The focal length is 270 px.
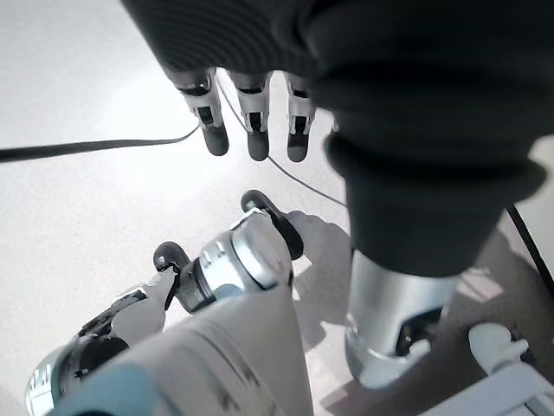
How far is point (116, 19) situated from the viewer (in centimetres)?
56.0

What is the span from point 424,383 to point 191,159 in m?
0.761

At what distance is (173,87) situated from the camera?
57.5 centimetres

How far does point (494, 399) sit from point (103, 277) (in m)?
0.855

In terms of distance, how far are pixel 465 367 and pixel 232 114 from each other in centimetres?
78.5

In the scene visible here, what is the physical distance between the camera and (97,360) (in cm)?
24.2

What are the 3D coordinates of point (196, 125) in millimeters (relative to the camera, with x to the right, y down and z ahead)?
(-164, -215, 583)

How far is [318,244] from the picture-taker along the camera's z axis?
612 mm

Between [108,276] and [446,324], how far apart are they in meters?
0.810

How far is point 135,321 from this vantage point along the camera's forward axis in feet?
1.050

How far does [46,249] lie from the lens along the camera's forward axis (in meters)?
0.648

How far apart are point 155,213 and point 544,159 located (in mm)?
794

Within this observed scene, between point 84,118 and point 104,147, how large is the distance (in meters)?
0.074

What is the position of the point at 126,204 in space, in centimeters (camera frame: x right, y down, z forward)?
(-33.6, -4.5, 61.7)

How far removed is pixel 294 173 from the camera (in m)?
0.585

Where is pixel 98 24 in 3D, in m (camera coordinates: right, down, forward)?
(-0.363, -0.413, 0.563)

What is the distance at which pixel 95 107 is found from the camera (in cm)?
58.8

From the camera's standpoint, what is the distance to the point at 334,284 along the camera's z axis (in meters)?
0.624
